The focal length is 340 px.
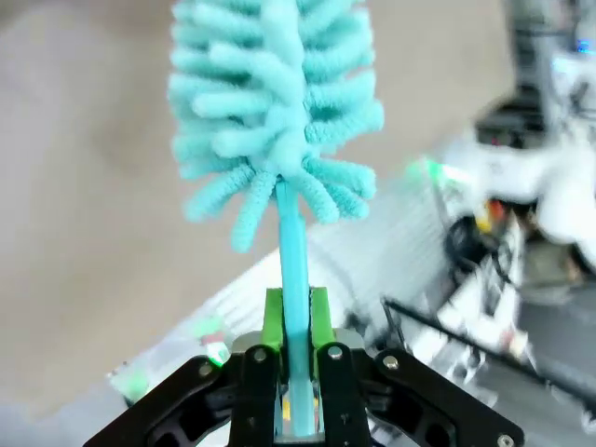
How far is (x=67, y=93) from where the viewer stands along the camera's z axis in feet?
0.868

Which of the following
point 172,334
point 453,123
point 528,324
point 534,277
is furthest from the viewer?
point 528,324

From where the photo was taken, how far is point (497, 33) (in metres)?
0.619

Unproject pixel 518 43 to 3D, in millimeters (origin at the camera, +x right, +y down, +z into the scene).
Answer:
(1165, -986, 1335)

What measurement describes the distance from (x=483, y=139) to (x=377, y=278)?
2.047 meters

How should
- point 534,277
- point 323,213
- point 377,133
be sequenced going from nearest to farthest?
point 323,213 < point 377,133 < point 534,277

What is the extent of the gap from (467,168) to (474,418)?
2.585 ft

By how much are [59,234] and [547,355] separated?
3.046 meters

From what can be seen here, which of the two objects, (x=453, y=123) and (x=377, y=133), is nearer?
(x=377, y=133)

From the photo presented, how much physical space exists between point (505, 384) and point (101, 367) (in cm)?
277.9

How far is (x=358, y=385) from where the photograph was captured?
9.5cm

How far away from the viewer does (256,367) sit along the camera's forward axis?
0.328ft

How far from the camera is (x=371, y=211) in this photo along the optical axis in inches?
29.48

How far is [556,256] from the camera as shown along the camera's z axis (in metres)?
1.579

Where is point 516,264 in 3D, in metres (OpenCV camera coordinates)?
(0.799, 0.133, 1.063)

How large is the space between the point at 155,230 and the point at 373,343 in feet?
2.254

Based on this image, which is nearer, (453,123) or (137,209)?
(137,209)

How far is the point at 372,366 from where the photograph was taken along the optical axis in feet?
0.338

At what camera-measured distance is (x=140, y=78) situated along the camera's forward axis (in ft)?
0.992

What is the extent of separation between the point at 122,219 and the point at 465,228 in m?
0.920

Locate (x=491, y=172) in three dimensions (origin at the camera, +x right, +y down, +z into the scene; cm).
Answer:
(45.2, -13.2, 70.1)

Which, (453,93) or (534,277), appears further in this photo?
(534,277)

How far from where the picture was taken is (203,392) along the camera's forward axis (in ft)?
0.305
